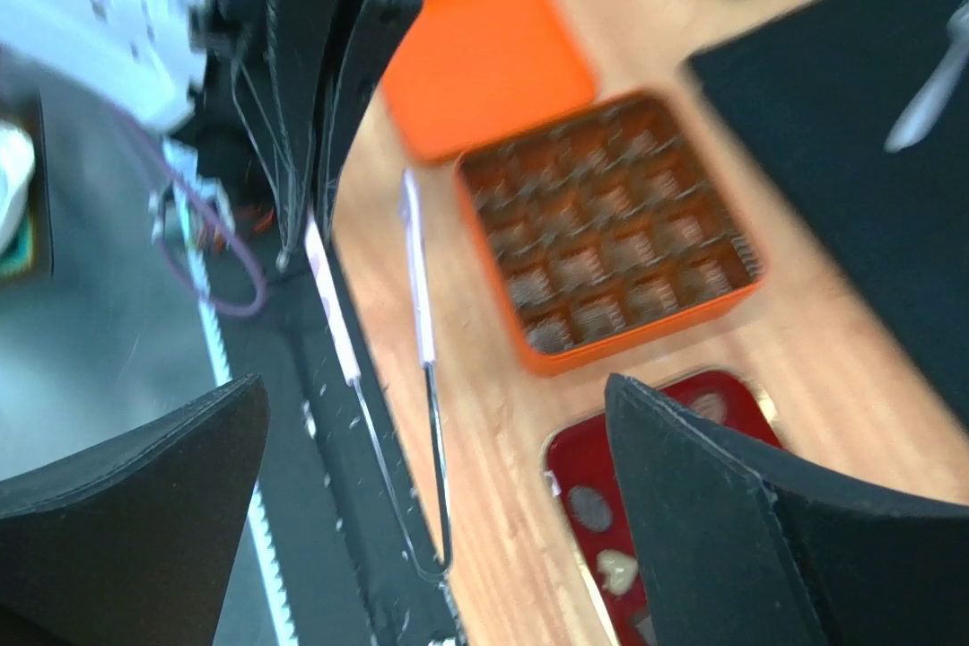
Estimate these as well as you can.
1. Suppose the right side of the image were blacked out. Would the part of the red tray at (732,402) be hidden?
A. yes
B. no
A
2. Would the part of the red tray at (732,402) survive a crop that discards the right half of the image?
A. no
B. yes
A
